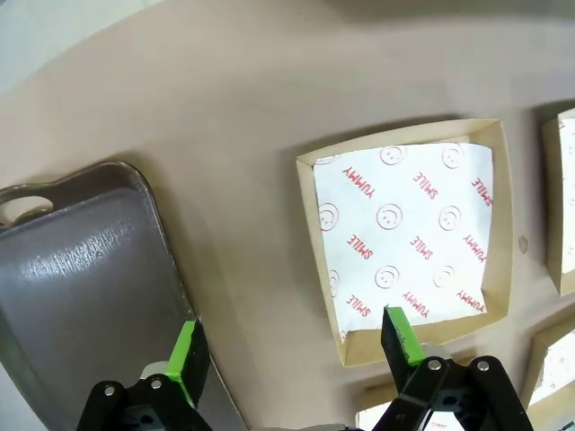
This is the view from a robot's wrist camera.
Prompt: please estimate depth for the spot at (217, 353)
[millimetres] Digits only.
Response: 241

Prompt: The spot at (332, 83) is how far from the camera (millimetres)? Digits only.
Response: 192

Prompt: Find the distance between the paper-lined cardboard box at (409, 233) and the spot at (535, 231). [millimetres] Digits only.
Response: 117

